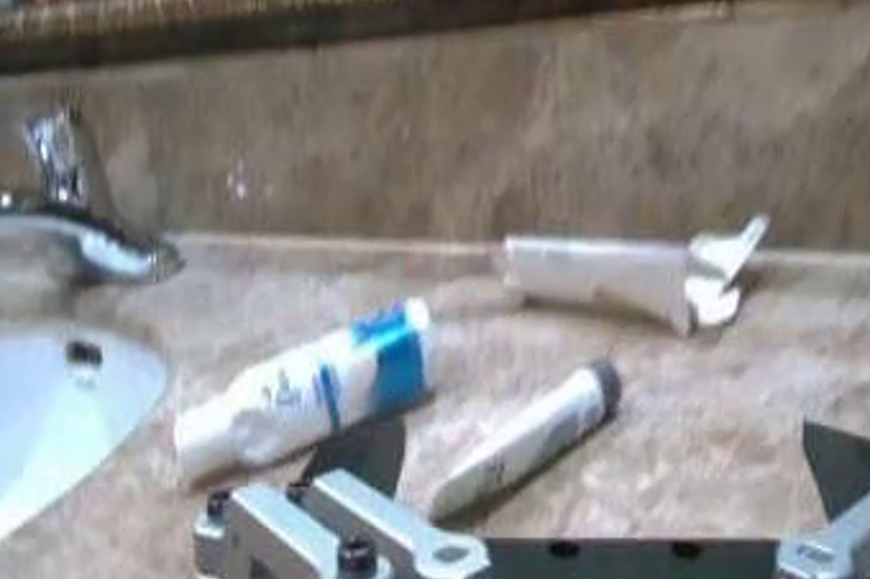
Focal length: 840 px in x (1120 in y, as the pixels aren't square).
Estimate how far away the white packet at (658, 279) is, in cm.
54.9
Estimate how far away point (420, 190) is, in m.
0.670
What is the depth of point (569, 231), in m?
0.626
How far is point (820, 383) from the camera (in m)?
0.439
